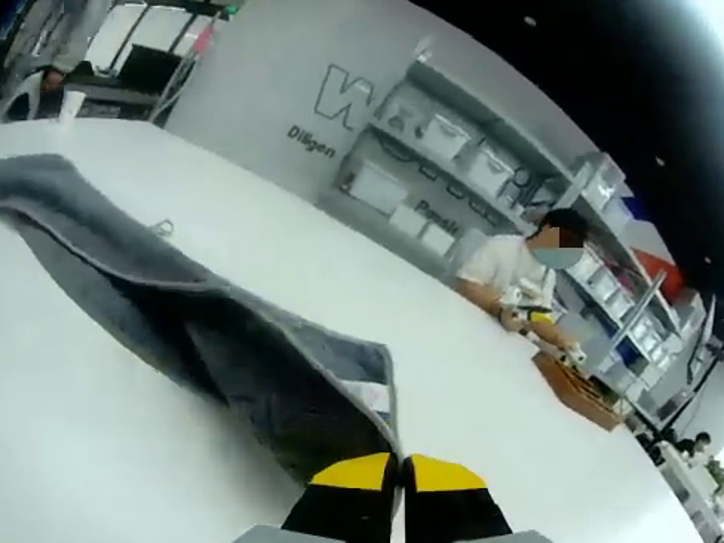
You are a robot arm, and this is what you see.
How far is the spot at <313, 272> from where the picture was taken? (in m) about 0.53 metres
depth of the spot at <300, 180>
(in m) about 2.63 metres
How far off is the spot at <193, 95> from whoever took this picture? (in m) about 2.17 metres
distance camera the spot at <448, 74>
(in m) about 1.81 metres
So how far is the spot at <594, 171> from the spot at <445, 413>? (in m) about 2.58 metres
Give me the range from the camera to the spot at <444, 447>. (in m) about 0.30 metres
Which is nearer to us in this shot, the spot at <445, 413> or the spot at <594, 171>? the spot at <445, 413>
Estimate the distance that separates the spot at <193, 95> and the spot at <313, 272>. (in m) about 2.69 metres
